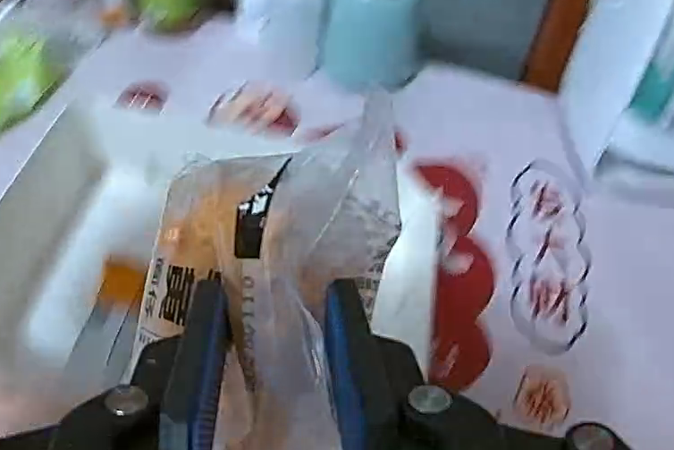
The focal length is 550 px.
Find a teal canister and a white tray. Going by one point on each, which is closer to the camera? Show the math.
Teal canister: at (374, 10), depth ≈ 53.9 cm
White tray: at (86, 199), depth ≈ 47.0 cm
Compare the depths: 47.0 < 53.9
Closer to the camera: white tray
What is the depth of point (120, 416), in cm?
7.2
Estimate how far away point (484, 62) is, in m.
0.682
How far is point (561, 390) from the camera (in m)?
0.357
